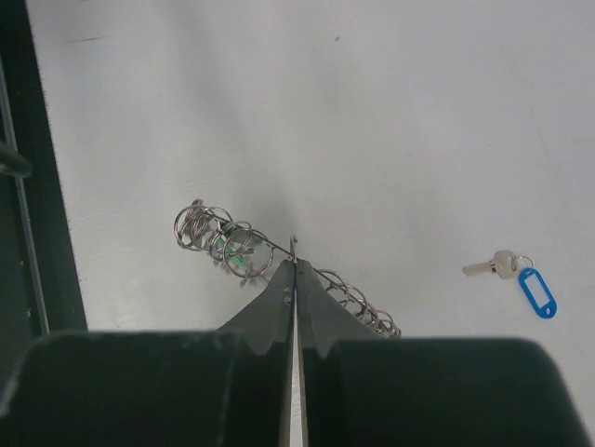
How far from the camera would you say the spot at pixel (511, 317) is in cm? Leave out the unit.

32.2

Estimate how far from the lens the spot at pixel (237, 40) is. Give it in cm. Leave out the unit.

34.0

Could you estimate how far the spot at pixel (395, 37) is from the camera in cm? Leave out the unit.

35.9

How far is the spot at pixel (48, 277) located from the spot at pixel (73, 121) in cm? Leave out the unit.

13.4

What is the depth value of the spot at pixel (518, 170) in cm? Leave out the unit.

34.8

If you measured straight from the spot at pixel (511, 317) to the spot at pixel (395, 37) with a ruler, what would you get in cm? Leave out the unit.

28.8

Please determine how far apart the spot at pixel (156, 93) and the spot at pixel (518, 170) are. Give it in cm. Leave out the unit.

34.7

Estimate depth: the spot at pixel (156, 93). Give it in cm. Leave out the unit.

32.3

